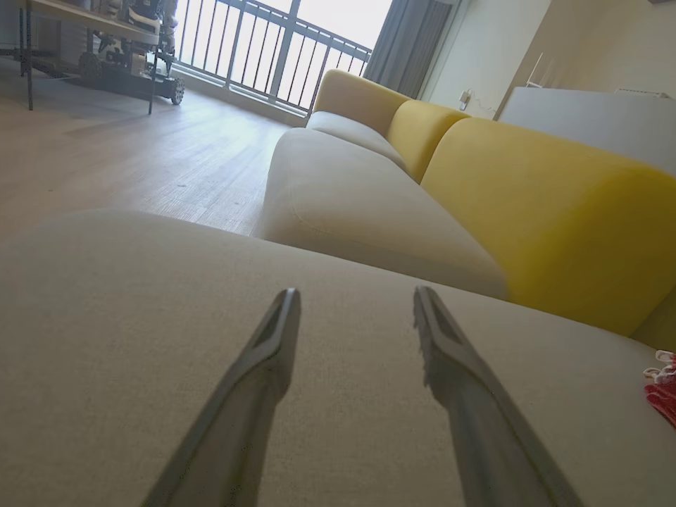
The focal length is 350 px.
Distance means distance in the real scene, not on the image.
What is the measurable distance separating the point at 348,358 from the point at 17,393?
22.9cm

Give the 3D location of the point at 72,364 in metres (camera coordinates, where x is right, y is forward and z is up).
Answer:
(-0.181, 0.238, -0.076)

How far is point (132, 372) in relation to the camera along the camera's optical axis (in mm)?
244

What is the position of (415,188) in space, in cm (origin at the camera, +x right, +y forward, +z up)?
(27.5, 120.1, 23.2)

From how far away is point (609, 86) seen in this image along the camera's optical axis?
134.2cm

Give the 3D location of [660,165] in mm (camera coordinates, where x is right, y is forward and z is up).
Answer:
(849, 834, 230)

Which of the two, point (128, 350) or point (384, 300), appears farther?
point (384, 300)

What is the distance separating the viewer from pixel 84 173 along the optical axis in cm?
121.2

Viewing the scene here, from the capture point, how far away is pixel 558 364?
418mm

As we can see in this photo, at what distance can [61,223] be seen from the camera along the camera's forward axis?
38.9cm

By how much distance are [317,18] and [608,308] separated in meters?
3.309

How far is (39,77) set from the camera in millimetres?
1946

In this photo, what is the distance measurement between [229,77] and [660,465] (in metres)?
3.621

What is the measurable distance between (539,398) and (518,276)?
0.527 metres

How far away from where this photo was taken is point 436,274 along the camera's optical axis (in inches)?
29.89

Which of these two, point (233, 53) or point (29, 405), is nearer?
point (29, 405)

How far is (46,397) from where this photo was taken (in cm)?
21.4

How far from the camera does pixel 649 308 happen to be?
720 mm

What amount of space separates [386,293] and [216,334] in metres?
0.217

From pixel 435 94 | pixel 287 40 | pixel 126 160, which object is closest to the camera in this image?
pixel 126 160

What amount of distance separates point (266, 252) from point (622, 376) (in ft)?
1.667

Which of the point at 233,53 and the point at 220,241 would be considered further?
the point at 233,53

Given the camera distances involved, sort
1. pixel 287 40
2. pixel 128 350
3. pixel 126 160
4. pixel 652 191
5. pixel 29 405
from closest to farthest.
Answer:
pixel 29 405 → pixel 128 350 → pixel 652 191 → pixel 126 160 → pixel 287 40
